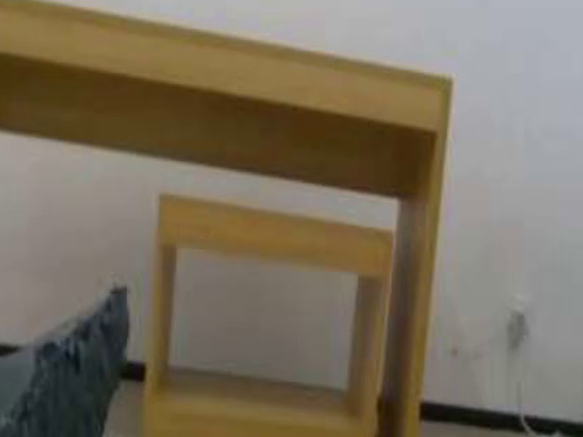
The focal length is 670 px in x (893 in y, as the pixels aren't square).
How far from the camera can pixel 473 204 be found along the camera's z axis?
7.423 feet

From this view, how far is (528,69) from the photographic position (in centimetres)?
227.9

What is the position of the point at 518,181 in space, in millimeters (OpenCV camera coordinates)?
(778, -94, 2274)

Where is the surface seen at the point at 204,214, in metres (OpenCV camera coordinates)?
(-0.209, -0.004, 1.624)

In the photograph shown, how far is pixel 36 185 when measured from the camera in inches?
86.26

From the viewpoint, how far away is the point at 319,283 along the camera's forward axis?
7.284ft

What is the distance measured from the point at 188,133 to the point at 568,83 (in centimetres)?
130.7

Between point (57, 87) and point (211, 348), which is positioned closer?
point (57, 87)

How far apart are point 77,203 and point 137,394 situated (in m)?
0.523

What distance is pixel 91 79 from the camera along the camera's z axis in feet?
5.942

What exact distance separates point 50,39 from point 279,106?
53.4cm

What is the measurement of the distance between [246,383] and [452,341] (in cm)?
77.3

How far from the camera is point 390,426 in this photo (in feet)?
5.656

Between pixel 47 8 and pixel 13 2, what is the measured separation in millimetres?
75

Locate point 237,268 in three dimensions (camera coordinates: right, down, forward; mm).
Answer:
(-178, 126, 2206)

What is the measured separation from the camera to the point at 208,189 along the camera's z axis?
7.317ft

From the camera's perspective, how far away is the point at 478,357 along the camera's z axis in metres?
2.255

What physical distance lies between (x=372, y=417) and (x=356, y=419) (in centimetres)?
7.0

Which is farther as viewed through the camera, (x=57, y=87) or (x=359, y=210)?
(x=359, y=210)

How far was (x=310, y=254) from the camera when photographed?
64.37 inches

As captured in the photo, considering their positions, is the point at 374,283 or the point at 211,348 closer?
the point at 374,283
